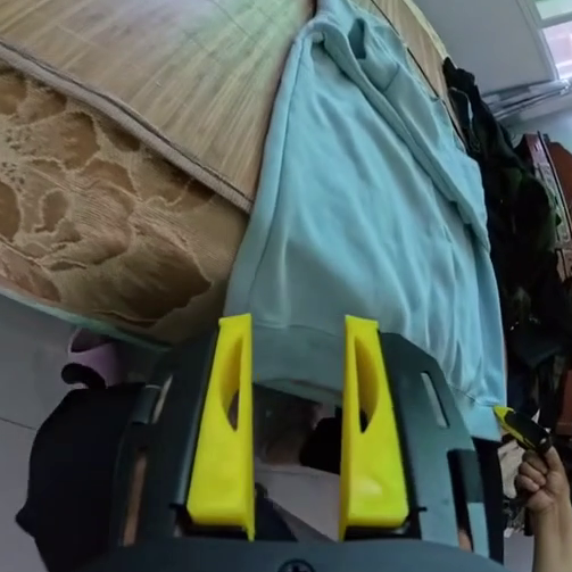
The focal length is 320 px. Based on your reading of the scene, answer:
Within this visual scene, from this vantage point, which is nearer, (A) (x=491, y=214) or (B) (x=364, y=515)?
(B) (x=364, y=515)

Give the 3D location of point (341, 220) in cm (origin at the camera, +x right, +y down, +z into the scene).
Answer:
(5.0, -6.0, 28.5)

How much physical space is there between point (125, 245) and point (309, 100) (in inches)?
8.62

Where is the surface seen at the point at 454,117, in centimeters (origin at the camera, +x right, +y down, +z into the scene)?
(51.0, -53.7, 85.3)

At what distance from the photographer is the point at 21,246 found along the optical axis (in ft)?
0.600

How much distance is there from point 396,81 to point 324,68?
135 mm

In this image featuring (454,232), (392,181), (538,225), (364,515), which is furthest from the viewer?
(538,225)

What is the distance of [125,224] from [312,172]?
6.21 inches

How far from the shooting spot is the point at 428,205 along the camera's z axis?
0.432 meters

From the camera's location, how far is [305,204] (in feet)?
0.831

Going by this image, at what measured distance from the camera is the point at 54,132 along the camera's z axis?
15.2cm

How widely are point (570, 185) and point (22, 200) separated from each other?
2487mm

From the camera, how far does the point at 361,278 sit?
0.287m

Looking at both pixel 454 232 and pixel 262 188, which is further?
pixel 454 232

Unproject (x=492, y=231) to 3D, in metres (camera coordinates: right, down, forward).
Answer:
(0.578, -0.169, 0.793)

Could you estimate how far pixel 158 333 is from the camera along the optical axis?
0.935 ft

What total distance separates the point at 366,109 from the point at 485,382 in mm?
504

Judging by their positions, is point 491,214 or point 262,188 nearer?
point 262,188

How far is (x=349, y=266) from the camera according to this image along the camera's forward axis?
0.278 m

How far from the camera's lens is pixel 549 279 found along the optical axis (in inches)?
32.43

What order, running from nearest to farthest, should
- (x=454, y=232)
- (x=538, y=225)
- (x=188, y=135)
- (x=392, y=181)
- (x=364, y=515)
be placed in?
(x=364, y=515), (x=188, y=135), (x=392, y=181), (x=454, y=232), (x=538, y=225)

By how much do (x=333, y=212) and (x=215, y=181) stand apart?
0.381 feet

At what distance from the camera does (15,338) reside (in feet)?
1.648
